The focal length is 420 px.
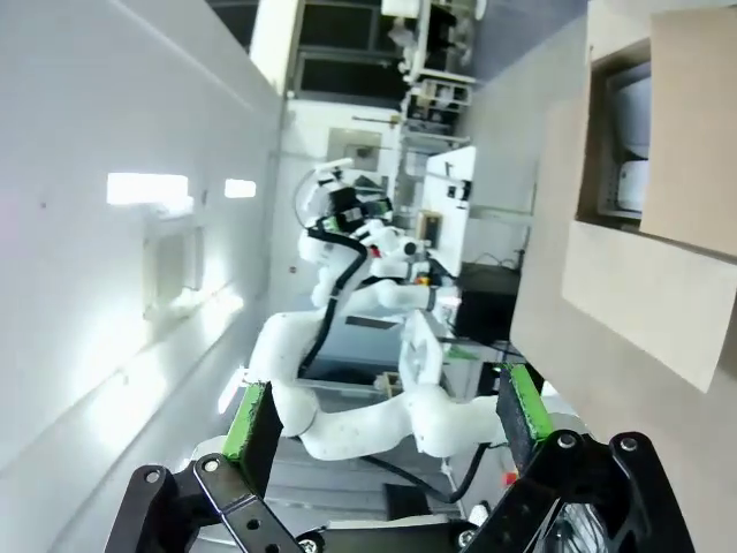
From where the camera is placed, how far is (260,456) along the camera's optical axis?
0.12 m

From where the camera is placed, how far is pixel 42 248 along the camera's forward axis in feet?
3.91

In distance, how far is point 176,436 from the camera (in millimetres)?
2695

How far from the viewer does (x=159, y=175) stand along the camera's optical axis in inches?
80.90

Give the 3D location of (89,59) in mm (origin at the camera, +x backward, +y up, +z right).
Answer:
(-1196, 879, -1080)

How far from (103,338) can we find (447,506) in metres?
3.14

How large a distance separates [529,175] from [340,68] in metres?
3.29

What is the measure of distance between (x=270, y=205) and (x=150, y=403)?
3.04 m

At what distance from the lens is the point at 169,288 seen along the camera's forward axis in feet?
7.89

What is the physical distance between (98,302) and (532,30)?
131.50 inches

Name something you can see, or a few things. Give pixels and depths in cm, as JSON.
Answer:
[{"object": "box", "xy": [691, 126], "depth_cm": 30.7}]

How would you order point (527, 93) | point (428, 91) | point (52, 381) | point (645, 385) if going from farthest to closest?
point (428, 91), point (527, 93), point (52, 381), point (645, 385)

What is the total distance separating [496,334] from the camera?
1907 millimetres

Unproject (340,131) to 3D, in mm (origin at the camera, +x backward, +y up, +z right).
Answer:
(-4767, 1842, -342)

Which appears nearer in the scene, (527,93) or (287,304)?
(527,93)

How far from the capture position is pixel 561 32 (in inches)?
86.23

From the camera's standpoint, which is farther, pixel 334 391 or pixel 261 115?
pixel 334 391

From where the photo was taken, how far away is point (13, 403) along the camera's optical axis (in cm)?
105.2
